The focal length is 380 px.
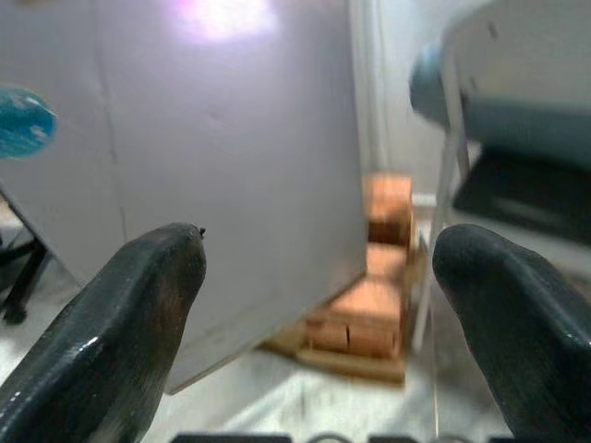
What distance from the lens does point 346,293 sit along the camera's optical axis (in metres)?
0.83

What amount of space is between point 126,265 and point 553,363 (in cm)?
7.8

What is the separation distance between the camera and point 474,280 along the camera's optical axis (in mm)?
86

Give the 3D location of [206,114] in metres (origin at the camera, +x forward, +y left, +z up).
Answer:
(0.471, 0.119, 0.132)

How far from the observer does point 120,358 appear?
0.06m

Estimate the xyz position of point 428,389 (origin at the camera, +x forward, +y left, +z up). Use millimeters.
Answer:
(826, -282, -374)

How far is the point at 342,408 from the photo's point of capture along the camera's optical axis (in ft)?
2.71

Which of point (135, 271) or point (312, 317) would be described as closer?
point (135, 271)

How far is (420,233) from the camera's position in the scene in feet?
3.41

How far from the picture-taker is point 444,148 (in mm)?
646

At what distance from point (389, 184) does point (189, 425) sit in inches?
31.15

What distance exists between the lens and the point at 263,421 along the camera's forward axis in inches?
32.64

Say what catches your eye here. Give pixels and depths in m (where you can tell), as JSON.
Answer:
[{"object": "fridge door", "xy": [230, 166]}, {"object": "bricks", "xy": [364, 309], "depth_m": 0.795}]

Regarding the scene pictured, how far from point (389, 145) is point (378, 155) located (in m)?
0.04

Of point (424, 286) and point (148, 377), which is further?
point (424, 286)

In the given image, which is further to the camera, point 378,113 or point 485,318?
point 378,113

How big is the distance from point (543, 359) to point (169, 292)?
0.234 feet

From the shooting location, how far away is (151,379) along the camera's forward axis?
73 millimetres
